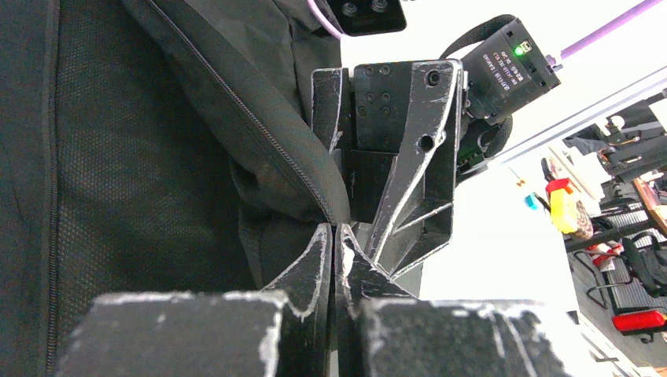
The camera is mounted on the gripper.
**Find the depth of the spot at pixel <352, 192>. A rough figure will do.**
Somewhere near 0.22 meters.

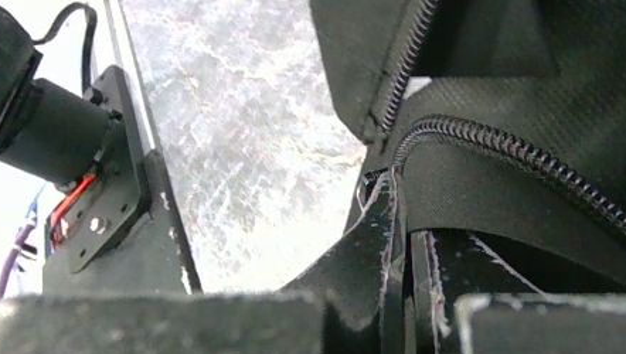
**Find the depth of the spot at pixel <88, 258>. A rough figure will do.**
Somewhere near 0.43 meters.

